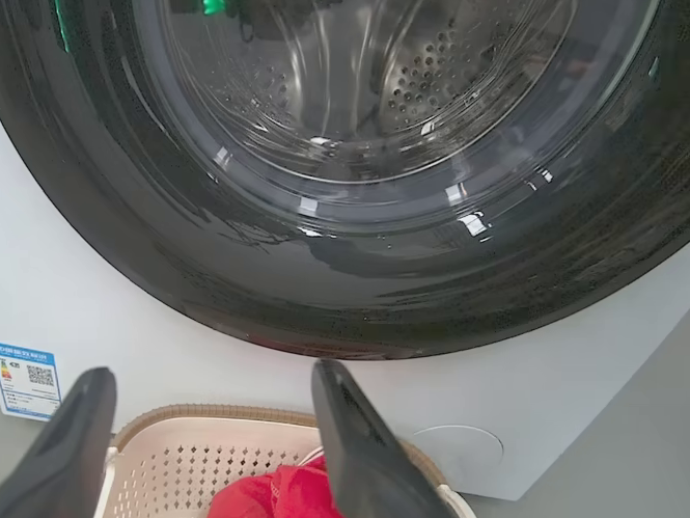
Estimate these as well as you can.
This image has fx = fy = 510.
The distance from the camera to the washing machine door @ x=375, y=134 is 34.5 centimetres.
In the comparison between the spot at x=52, y=17 and the basket @ x=168, y=486, the closer to the camera is the spot at x=52, y=17.
Ranking the spot at x=369, y=257 and the spot at x=632, y=475 by depth, the farther comes out as the spot at x=632, y=475.
Along the camera's viewing axis, the spot at x=378, y=145 is 35.0 centimetres out.
The spot at x=346, y=54 appears at a camera distance of 31.6 centimetres.
The photo places the spot at x=109, y=98 at a depth of 29.1 centimetres.
The spot at x=188, y=75 appears at a camera distance of 31.2 centimetres.
